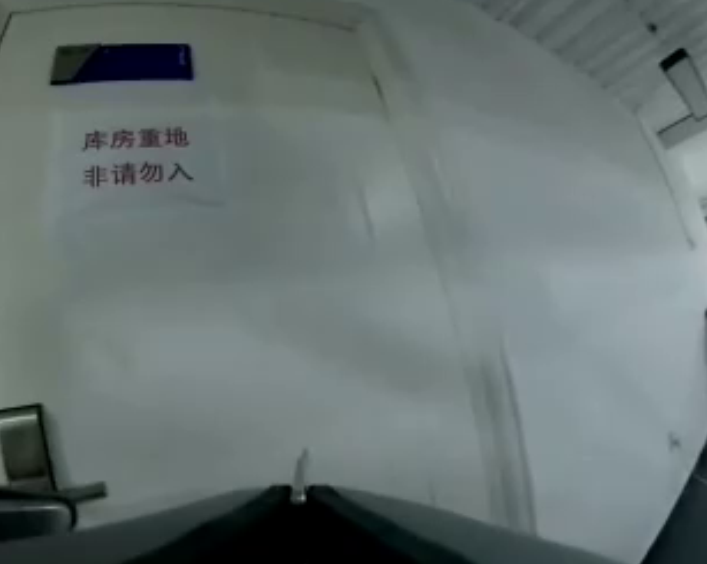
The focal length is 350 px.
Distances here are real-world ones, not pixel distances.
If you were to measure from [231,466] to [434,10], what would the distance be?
1.712 m

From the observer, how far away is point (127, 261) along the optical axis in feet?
1.645

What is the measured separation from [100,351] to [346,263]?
46.9cm

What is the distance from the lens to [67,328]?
1.399 feet

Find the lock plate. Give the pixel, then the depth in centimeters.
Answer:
[24,443], 33.7 centimeters

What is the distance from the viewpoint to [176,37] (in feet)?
2.210

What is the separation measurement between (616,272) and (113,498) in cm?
174.2

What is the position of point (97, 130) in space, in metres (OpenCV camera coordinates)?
(-0.469, -0.303, 0.534)

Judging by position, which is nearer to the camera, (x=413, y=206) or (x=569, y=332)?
(x=413, y=206)

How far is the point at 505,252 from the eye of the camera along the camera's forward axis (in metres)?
0.936

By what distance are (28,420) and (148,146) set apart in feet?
1.700

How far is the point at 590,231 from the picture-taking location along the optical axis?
4.155 feet

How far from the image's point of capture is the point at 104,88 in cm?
56.1

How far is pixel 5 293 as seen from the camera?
15.34 inches

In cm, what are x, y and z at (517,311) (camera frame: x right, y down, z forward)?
(43.2, 7.2, 88.6)

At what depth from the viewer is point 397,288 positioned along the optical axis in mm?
728

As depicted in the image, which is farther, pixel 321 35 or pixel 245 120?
pixel 321 35

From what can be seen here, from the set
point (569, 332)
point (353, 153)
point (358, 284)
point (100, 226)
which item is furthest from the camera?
point (569, 332)
